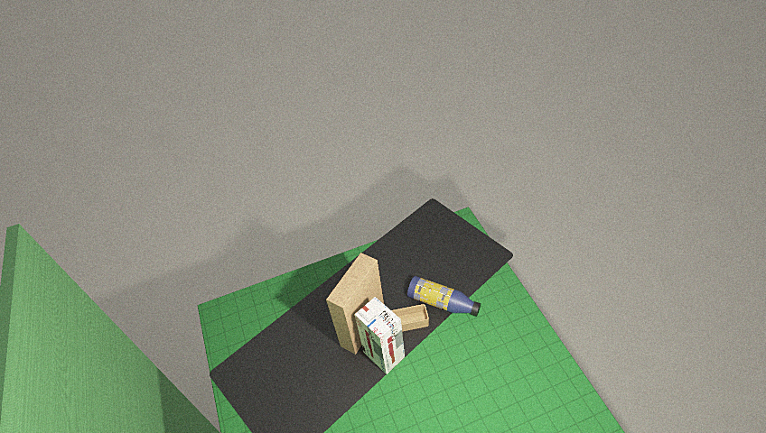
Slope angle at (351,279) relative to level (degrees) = 0
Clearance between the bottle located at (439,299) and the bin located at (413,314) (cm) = 1.0
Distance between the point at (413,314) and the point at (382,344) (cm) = 19.5
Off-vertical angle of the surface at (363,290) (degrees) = 0
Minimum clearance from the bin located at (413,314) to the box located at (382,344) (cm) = 2.3
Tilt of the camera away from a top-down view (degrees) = 40
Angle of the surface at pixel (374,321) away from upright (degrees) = 90
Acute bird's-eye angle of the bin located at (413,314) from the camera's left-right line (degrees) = 10
